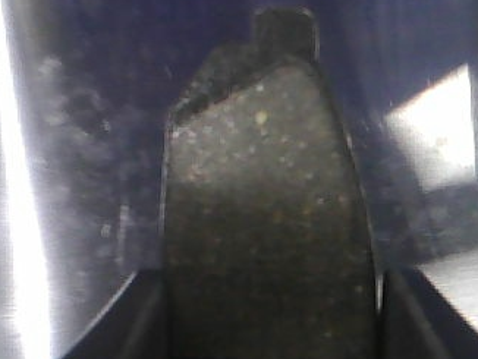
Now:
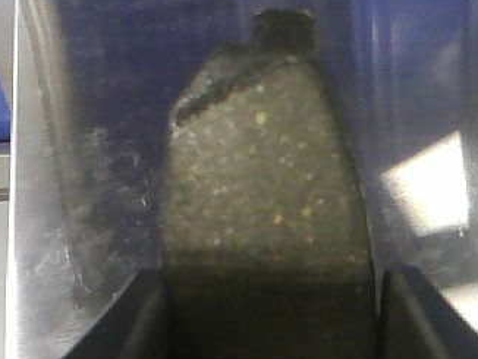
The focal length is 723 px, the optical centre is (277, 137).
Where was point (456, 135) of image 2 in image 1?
[465, 69]
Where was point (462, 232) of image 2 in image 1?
[470, 187]
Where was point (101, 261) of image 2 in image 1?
[55, 221]
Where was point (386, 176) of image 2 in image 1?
[388, 119]
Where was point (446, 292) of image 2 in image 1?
[449, 257]
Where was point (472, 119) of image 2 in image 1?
out of view
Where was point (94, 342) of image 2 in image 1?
on the gripper
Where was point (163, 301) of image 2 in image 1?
on the gripper
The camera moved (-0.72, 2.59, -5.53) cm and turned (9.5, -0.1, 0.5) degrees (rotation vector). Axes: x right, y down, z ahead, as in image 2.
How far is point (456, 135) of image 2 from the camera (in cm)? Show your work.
In image 1: (465, 69)
Lens distortion: small
With the camera's turn undone = (465, 69) rotated by (-9.5, 0.1, -0.5) degrees = (466, 188)
Disparity in y = 188 − 135 = 53 px
Pixels from centre = 188 − 137 = 51 px
Depth = (focal length × move down − pixels from centre × move ahead) ÷ disparity = (723 × 2.59 − 51 × (-5.53)) ÷ 53 = (1872.57 − (-282.03)) ÷ 53 = 2154.6 ÷ 53 = 40.7 cm
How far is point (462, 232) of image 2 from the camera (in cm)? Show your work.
In image 1: (470, 187)
Lens distortion: small
With the camera's turn undone = (470, 187) rotated by (-9.5, 0.1, -0.5) degrees = (477, 308)
Disparity in y = 308 − 232 = 76 px
Pixels from centre = 308 − 137 = 171 px
Depth = (focal length × move down − pixels from centre × move ahead) ÷ disparity = (723 × 2.59 − 171 × (-5.53)) ÷ 76 = (1872.57 − (-945.63)) ÷ 76 = 2818.2 ÷ 76 = 37.1 cm
